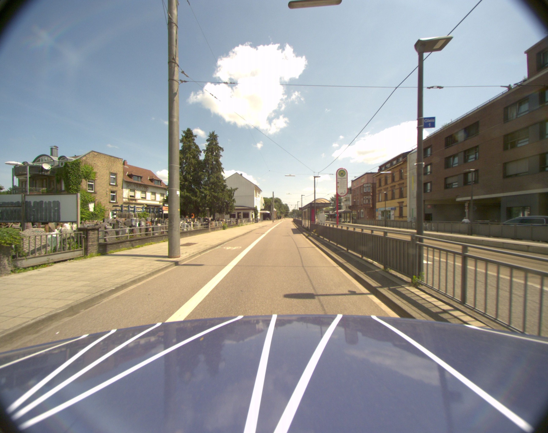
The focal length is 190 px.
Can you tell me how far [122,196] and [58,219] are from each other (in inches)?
1385

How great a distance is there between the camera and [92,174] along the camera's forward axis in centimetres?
3064

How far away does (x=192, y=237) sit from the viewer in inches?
553

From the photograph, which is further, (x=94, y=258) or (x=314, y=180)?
(x=314, y=180)

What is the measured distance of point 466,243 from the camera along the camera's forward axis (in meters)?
11.7

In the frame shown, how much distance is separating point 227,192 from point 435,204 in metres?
35.2

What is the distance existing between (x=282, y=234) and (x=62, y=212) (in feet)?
46.1

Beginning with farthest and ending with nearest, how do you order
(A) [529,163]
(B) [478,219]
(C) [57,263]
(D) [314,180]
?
(B) [478,219]
(A) [529,163]
(D) [314,180]
(C) [57,263]

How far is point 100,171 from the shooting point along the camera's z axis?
31.8 metres

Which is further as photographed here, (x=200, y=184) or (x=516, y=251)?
(x=200, y=184)

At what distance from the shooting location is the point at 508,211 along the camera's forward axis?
66.1 feet

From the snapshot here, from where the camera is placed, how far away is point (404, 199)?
38.1 meters

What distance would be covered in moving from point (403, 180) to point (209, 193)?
36.8 meters

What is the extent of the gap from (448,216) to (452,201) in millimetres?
2581

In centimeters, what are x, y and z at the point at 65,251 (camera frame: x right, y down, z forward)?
(-654, 101, 602)

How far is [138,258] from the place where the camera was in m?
7.34

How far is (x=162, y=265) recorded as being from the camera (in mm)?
6454

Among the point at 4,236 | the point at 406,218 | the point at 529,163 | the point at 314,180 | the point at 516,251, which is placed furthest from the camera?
the point at 406,218

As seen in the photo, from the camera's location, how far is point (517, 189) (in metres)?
19.1

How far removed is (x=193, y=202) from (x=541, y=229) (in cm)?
3423

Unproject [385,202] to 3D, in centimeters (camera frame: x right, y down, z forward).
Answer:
(2606, -384, 4522)

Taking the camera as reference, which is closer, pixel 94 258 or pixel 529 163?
pixel 94 258

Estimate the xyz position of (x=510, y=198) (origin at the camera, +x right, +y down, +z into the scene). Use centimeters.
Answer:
(2407, -201, 1966)
